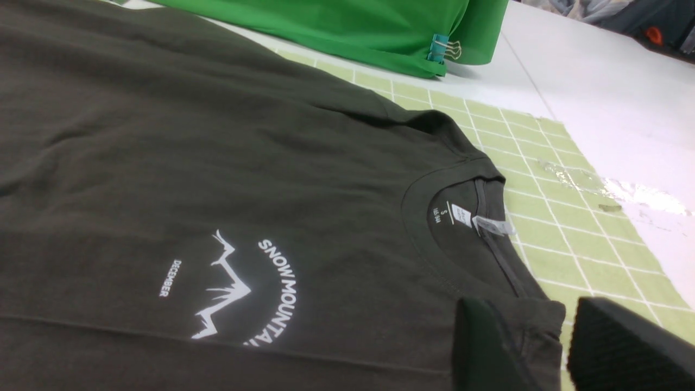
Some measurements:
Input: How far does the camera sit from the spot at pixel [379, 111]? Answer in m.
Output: 0.478 m
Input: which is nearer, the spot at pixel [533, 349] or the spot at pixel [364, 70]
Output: The spot at pixel [533, 349]
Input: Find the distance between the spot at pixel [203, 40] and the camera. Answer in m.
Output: 0.493 m
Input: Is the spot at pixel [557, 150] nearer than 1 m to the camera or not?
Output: Yes
